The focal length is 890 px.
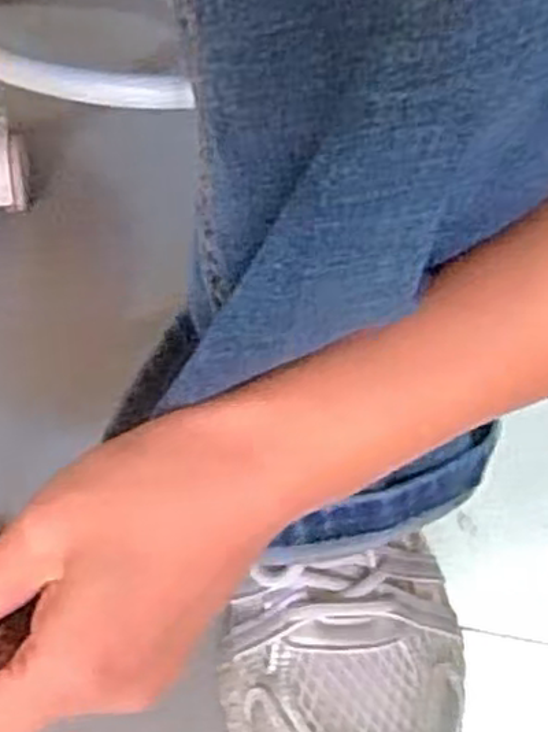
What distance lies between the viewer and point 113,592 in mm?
219

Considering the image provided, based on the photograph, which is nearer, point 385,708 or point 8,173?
point 385,708

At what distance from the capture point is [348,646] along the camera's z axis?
33.4 centimetres

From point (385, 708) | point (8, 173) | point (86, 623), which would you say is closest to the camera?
point (86, 623)

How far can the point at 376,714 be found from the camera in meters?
0.32

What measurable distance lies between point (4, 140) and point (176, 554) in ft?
1.22

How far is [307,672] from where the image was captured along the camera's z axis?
327 mm

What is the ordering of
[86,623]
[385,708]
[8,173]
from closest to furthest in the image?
[86,623]
[385,708]
[8,173]

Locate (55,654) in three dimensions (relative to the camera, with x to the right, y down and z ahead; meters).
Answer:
(-0.056, 0.073, 0.216)

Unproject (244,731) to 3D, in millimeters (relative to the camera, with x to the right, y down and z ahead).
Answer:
(-11, 146, 342)

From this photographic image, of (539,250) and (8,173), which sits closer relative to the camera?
(539,250)

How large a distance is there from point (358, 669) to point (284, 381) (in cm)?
15.2

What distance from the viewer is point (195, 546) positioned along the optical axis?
22.6cm

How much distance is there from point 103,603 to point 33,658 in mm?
23

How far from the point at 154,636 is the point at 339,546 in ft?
0.38

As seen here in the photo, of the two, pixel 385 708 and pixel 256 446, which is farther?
pixel 385 708

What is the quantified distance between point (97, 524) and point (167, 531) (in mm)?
18

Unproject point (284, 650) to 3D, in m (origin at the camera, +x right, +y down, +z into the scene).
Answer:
(0.005, 0.109, 0.334)

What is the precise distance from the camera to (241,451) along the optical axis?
0.23 meters

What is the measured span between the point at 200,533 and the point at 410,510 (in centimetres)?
12.1

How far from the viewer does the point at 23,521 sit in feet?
0.74

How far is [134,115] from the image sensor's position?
56.5 centimetres

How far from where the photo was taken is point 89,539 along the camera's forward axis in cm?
22.2
